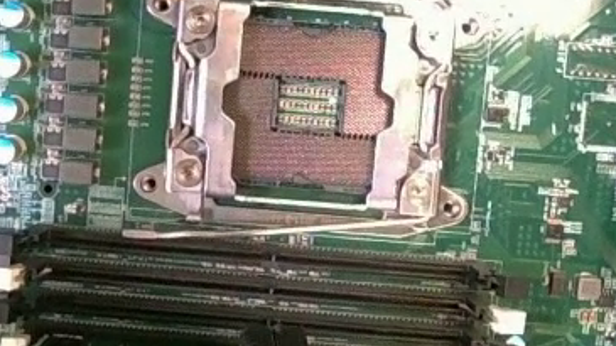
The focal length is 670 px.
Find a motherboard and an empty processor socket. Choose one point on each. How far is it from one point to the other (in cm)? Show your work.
Motherboard: pixel (566, 115), depth ≈ 20.1 cm
Empty processor socket: pixel (304, 103), depth ≈ 20.3 cm
Gap across the image ≈ 8.0 cm
Depth gap = 20.3 - 20.1 = 0.2 cm
Total distance = sqrt(gap across the image^2 + depth gap^2) = sqrt(8.0^2 + 0.2^2) = 8.0 cm
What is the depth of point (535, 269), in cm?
20.4
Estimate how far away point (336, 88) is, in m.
0.202
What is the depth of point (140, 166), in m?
0.208
